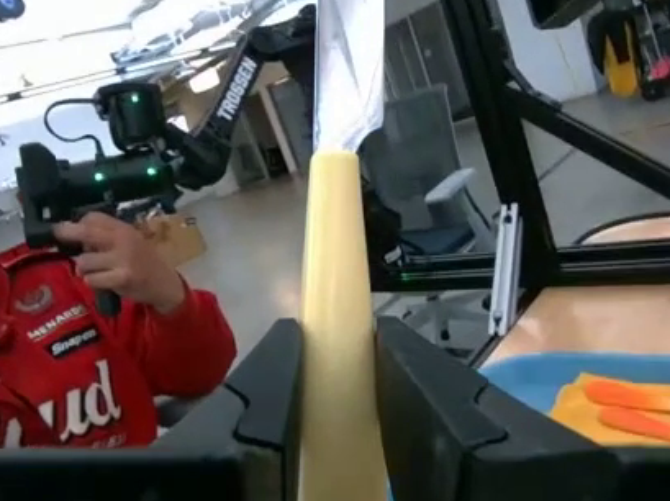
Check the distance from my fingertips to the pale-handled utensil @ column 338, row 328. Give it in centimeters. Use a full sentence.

The gap between the jaw tips and the pale-handled utensil @ column 338, row 328 is about 1 cm.

